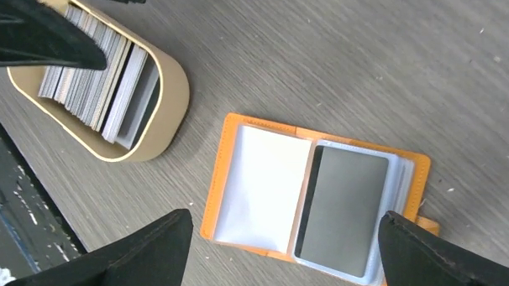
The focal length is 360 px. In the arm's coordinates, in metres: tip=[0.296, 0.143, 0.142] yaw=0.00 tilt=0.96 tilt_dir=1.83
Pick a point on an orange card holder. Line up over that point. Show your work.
Orange card holder: pixel (235, 120)
Spot straight below the gripper: (339, 205)
Gap right in the image ≈ -0.079 m
Gap up in the image ≈ 0.065 m
Image right, in the arm's axes = (cos(yaw), sin(yaw)) = (cos(0.00), sin(0.00)) = (1.000, 0.000)
Image up, in the arm's axes = (-sin(yaw), cos(yaw)) = (0.000, 1.000)
Move = gap right × image right + gap up × image up = -0.079 × (1.000, 0.000) + 0.065 × (0.000, 1.000) = (-0.079, 0.065) m
New position = tip + move = (0.296, 0.143) + (-0.079, 0.065) = (0.217, 0.208) m
Distance to move = √((-0.079)² + 0.065²) = 0.102 m
Already lined up (within 0.02 m)? 0.102 ≥ 0.02, so no
